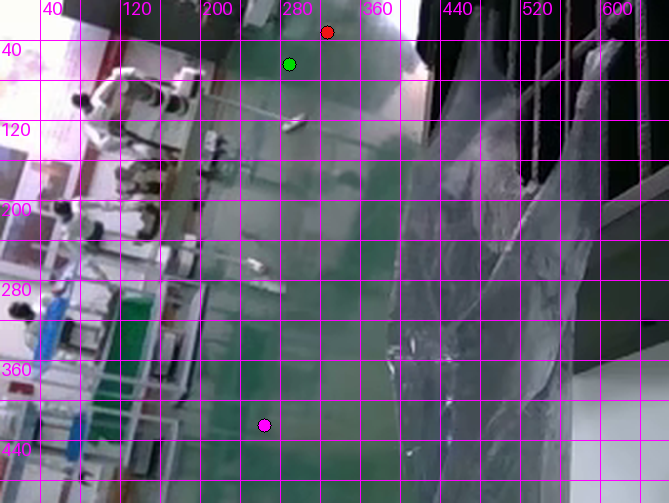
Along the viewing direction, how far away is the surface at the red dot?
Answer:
18.5 ft
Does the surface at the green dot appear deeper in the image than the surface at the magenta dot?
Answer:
yes
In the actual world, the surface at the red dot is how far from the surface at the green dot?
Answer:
3.0 ft
